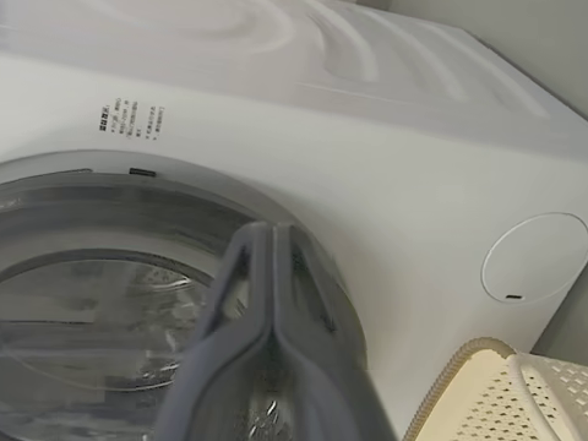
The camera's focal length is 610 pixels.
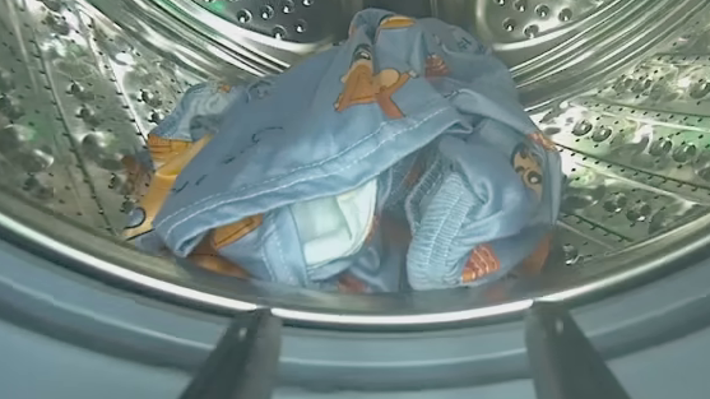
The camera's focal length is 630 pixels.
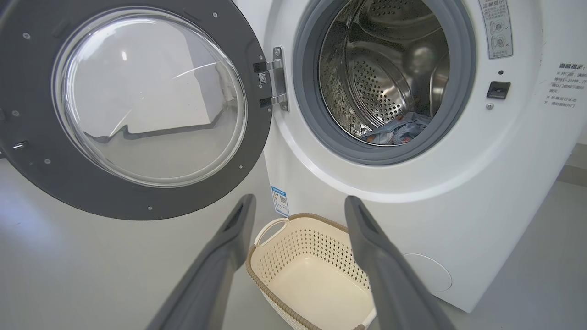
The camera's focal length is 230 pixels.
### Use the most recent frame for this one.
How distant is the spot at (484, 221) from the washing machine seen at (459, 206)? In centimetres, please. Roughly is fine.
Around 4 centimeters.

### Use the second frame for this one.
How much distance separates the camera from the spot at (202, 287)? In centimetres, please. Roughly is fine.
21 centimeters, roughly.

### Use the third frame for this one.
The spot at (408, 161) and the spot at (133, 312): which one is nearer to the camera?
The spot at (408, 161), it seems.

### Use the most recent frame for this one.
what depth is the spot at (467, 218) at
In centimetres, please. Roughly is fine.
The camera is 35 centimeters from the spot at (467, 218).

